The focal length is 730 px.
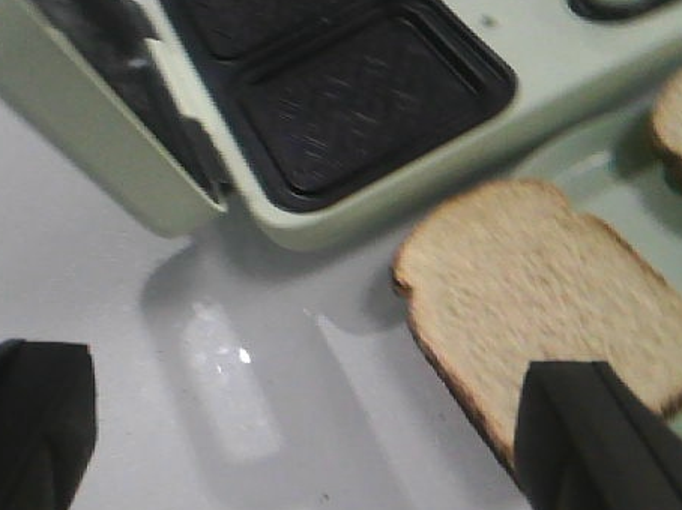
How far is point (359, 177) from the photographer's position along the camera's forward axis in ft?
1.177

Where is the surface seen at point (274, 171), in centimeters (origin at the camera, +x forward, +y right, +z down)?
(37.5, -3.4, -4.3)

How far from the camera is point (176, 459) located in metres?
0.366

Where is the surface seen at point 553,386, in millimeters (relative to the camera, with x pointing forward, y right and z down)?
(103, 29, 18)

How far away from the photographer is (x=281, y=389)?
0.373 metres

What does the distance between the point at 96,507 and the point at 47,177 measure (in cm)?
23.7

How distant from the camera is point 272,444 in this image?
0.358m

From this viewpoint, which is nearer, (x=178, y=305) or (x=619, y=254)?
(x=619, y=254)

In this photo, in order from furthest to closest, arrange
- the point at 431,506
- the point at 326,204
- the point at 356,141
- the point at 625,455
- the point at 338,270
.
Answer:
1. the point at 338,270
2. the point at 356,141
3. the point at 326,204
4. the point at 431,506
5. the point at 625,455

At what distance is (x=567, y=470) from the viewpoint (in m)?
0.094

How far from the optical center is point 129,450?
0.374 m

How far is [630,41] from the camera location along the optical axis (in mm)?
365

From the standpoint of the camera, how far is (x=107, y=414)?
387 mm

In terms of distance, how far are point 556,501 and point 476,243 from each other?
0.855 ft

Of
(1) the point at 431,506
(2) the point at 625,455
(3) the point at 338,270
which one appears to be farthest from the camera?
(3) the point at 338,270

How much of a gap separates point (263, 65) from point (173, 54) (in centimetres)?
6.3

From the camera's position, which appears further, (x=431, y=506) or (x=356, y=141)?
(x=356, y=141)

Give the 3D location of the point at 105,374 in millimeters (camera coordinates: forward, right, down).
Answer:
(401, -128, 65)

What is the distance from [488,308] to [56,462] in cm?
26.1

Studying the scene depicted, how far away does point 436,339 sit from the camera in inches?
12.88

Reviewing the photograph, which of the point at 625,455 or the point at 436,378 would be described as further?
the point at 436,378

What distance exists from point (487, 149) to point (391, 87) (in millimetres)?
63

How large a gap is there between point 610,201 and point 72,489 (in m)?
0.333
